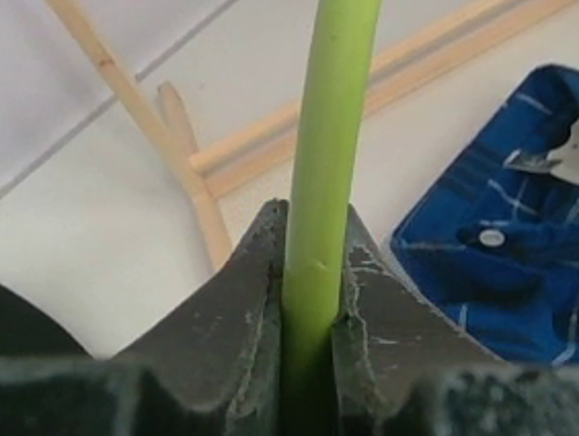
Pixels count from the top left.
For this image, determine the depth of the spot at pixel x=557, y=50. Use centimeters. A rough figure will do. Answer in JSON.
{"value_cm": 57}
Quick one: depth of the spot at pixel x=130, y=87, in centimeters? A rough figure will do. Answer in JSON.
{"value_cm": 53}
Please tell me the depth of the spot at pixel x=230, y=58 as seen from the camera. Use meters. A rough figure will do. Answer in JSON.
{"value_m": 0.72}
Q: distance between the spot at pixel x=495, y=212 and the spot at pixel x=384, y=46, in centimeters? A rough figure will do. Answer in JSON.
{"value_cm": 22}
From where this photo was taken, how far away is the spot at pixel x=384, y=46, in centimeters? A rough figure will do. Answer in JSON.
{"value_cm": 65}
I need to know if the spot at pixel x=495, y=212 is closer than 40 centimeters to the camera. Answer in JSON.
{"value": false}
